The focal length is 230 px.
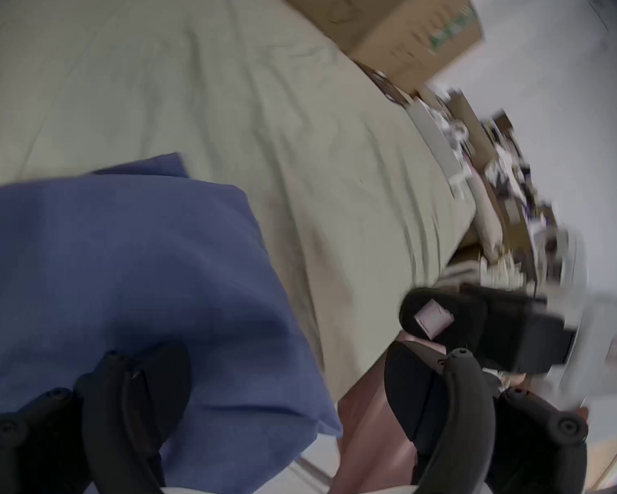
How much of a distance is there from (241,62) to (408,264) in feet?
1.105

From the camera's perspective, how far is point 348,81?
1.283ft

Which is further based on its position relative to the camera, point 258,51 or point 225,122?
point 258,51

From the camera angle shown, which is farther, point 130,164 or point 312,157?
point 312,157

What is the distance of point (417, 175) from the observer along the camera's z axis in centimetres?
43.0

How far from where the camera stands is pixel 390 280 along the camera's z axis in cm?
26.2

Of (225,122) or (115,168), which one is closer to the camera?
(115,168)

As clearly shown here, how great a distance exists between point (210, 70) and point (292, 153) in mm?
133

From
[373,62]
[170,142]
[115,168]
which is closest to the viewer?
[115,168]

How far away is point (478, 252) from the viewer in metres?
0.935

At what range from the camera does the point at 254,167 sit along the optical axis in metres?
0.184

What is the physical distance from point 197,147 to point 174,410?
0.562ft

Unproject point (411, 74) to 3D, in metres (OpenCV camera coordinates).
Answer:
(0.441, -0.703, 0.734)

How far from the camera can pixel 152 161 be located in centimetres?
12.6

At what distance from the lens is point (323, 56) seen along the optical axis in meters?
0.372

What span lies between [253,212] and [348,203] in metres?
0.119

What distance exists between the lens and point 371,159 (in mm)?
321

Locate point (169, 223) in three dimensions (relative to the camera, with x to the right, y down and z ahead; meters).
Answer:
(-0.077, -0.013, 0.114)

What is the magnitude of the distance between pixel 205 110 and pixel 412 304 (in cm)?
22.4

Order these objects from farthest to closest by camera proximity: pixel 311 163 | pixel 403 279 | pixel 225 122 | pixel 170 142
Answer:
pixel 403 279
pixel 311 163
pixel 225 122
pixel 170 142

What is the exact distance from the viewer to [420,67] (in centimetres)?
69.9

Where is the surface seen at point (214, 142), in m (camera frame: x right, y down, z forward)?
(-0.075, -0.085, 0.166)

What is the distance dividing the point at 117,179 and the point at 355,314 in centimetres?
21.5
